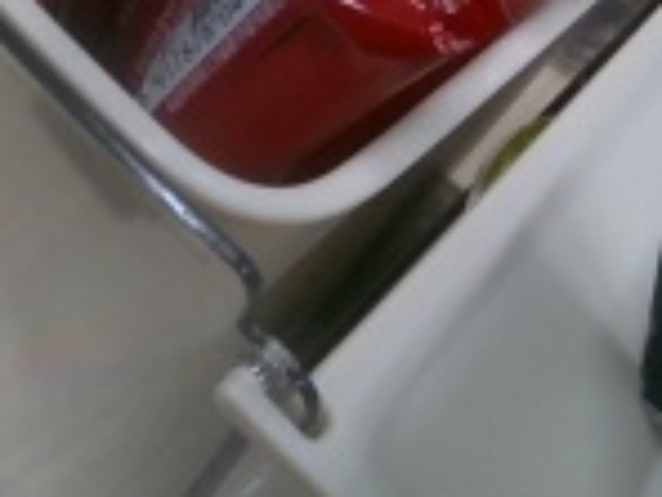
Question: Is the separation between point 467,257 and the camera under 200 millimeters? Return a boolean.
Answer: True

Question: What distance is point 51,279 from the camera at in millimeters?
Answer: 106 millimeters

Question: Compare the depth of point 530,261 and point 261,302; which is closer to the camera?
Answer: Point 261,302

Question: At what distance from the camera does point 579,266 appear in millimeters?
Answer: 104 millimeters

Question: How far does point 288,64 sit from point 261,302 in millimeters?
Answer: 23 millimeters

